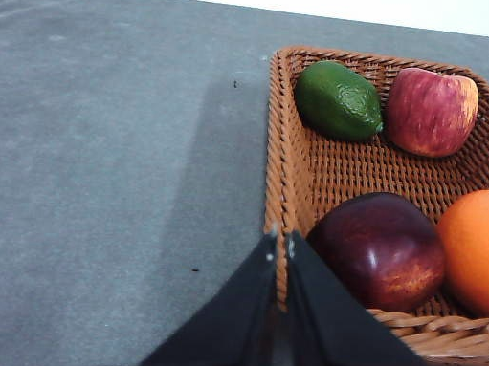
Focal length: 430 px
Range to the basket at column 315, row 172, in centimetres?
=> 33.5 centimetres
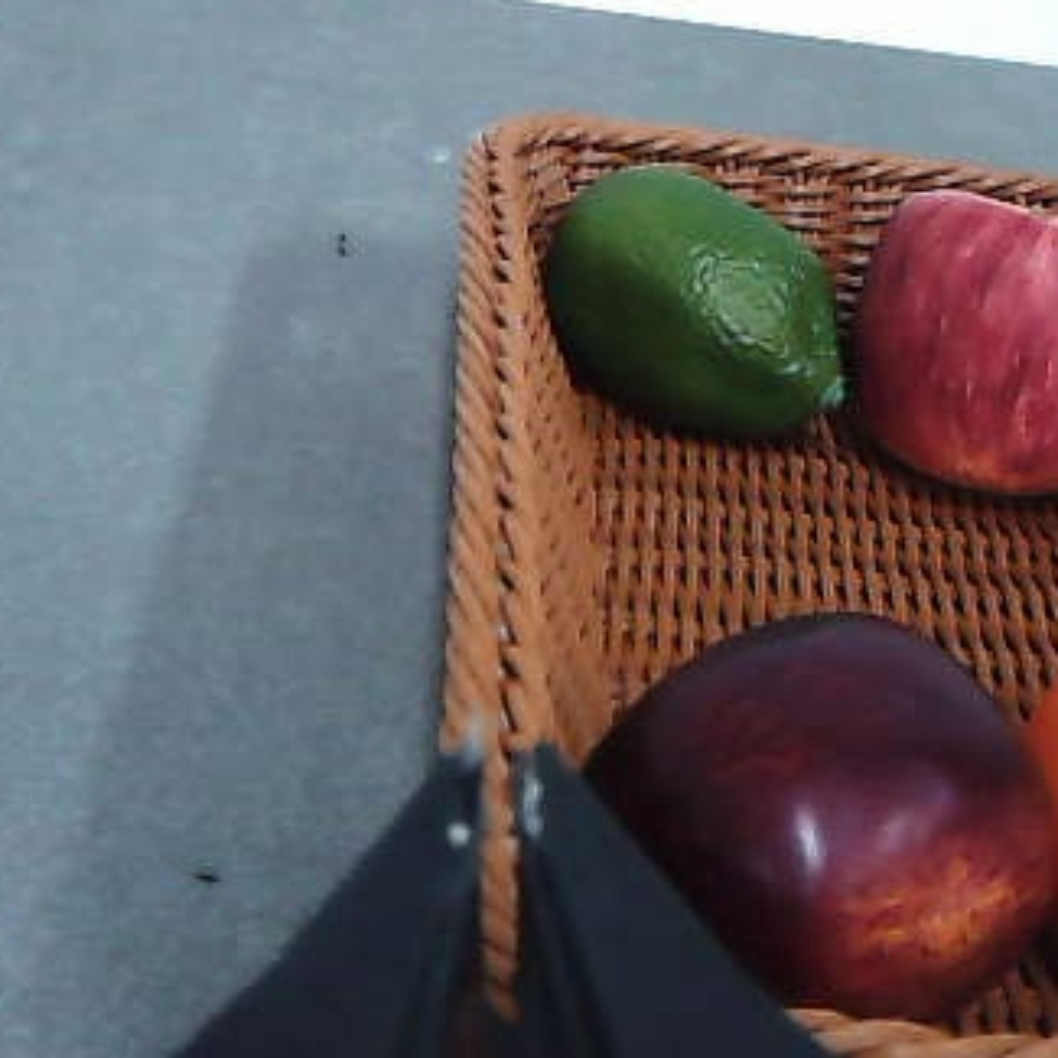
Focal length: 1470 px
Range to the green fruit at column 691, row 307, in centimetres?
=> 34.9 centimetres
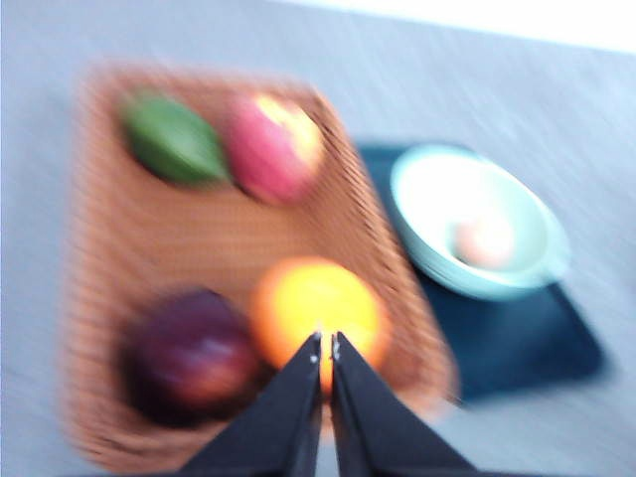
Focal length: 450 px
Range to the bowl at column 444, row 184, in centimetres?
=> 42.4 centimetres
